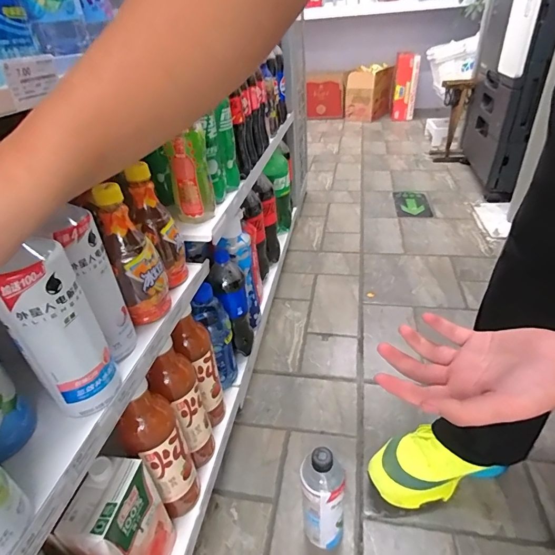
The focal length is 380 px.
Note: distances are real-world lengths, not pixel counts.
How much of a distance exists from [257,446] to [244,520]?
0.145 meters

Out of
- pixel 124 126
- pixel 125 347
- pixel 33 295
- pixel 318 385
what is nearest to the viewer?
pixel 124 126

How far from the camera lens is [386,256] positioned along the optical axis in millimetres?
1360

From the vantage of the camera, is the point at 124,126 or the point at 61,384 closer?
the point at 124,126

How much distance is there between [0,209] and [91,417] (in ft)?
0.783

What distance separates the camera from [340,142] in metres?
2.622

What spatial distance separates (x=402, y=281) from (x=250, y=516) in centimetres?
82.8

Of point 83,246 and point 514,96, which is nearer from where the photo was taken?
point 83,246

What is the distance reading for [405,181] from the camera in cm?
197.8

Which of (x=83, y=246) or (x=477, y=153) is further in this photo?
(x=477, y=153)

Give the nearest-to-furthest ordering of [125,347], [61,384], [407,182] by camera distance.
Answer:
[61,384] < [125,347] < [407,182]

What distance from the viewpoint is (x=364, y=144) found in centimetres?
256.6

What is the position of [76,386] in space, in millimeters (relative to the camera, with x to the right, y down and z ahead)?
(-194, 106, 364)

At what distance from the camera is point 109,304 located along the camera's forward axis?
0.417m

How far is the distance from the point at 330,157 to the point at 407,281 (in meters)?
1.413

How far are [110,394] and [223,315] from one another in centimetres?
33.7

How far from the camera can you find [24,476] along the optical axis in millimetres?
339

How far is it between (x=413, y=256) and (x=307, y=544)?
0.981 metres

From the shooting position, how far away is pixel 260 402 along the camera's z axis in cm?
87.6

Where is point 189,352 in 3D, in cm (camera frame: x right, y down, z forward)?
(-14.5, 12.3, 62.0)

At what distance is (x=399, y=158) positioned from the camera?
7.438 feet

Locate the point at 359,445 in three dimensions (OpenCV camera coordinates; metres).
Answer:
(0.168, 0.342, 0.767)

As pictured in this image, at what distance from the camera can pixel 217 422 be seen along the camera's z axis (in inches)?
28.35
